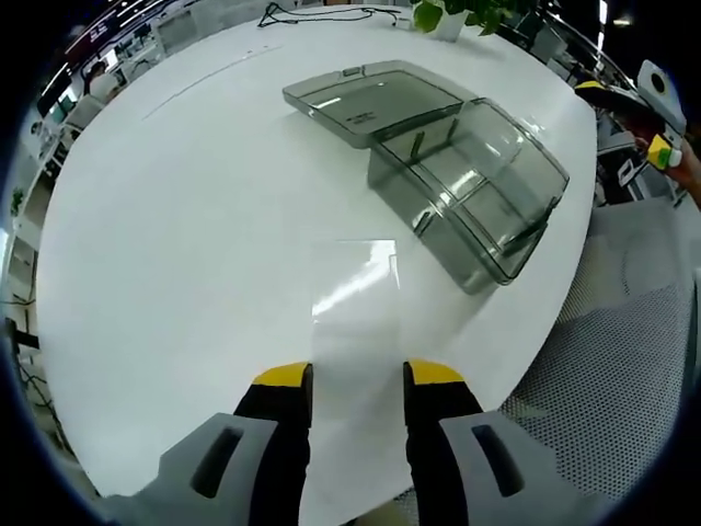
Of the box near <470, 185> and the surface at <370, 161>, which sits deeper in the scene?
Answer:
The box near <470, 185>.
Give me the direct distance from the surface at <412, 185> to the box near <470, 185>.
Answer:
3.5 inches.
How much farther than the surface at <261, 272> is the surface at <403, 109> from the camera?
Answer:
1.0 inches.
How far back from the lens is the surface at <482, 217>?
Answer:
6.4 inches.
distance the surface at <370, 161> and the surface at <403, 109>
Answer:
3.0 inches.
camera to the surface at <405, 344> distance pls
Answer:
5.1 inches.
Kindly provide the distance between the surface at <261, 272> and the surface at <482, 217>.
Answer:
6.7 inches.
